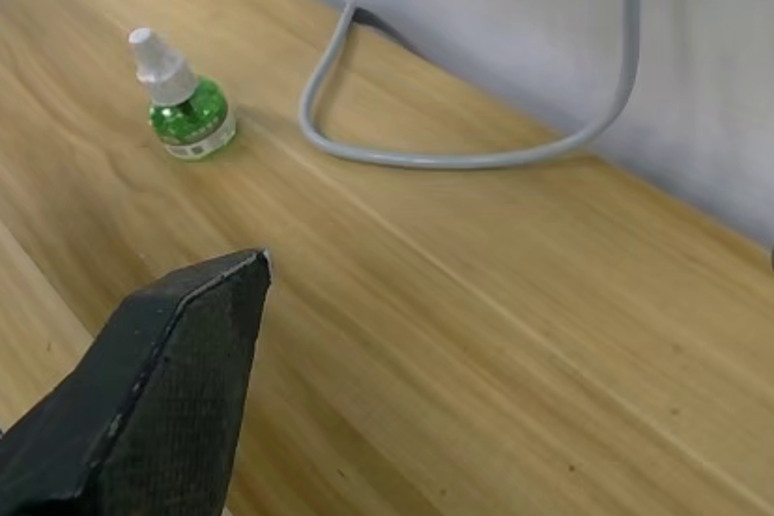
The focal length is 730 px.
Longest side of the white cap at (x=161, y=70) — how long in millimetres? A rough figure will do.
46 mm
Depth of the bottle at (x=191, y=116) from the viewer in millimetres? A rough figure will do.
424 mm
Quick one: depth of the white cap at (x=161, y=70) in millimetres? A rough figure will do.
405 mm
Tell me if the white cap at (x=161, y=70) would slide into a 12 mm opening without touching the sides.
No
